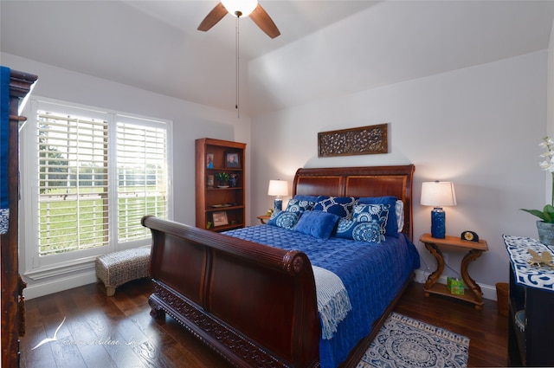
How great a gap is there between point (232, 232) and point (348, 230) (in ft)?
4.58

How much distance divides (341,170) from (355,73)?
4.52 feet

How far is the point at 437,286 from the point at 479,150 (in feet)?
5.46

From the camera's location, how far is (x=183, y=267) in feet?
7.18

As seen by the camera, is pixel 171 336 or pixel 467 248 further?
pixel 467 248

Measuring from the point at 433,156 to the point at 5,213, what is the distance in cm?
370

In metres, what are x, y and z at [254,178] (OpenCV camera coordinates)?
(-0.49, -0.11, 5.20)

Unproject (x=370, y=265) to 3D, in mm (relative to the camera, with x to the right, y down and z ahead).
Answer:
(769, 672, 2031)

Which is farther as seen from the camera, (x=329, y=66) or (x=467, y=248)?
(x=329, y=66)

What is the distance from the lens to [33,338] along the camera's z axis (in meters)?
2.08

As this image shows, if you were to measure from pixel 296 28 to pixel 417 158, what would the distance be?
2.26 metres

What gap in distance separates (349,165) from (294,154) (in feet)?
3.52

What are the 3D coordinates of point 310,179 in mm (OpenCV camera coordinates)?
(549, -71, 4051)

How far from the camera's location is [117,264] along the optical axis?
2.88 meters

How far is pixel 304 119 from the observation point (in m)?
4.36

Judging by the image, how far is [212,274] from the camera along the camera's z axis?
1.90 m

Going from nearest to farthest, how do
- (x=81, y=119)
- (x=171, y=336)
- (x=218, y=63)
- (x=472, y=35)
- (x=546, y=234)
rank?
(x=546, y=234)
(x=171, y=336)
(x=472, y=35)
(x=81, y=119)
(x=218, y=63)

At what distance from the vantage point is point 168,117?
394cm

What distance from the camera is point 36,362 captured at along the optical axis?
1826mm

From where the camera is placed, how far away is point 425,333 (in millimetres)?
2152

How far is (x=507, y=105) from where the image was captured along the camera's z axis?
2672 mm

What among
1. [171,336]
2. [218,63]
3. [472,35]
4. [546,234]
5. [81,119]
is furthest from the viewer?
[218,63]

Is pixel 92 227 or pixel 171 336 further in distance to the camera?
pixel 92 227
